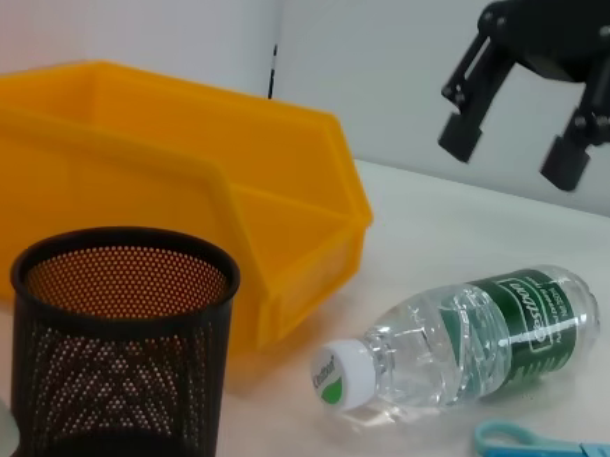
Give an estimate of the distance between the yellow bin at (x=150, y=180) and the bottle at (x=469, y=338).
18.0 cm
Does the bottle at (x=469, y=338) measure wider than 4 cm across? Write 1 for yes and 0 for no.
1
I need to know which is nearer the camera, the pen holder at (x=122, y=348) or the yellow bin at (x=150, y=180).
the pen holder
